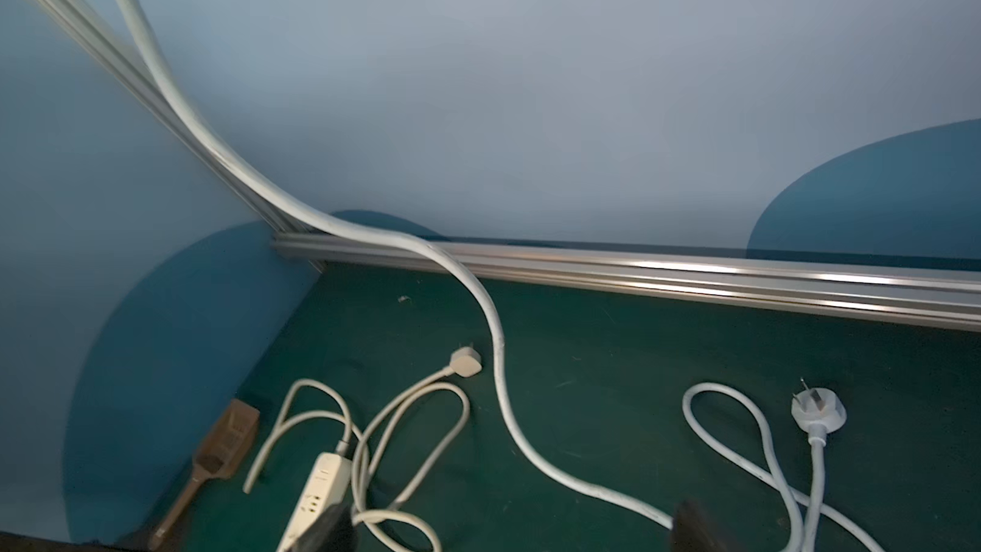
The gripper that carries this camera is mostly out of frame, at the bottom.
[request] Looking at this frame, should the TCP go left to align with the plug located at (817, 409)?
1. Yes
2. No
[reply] 2
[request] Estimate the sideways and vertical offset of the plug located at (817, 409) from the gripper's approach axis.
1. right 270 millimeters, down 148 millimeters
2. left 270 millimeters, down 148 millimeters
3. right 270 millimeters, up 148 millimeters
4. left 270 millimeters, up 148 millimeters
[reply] 1
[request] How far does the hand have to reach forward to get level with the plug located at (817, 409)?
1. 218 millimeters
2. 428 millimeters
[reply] 1
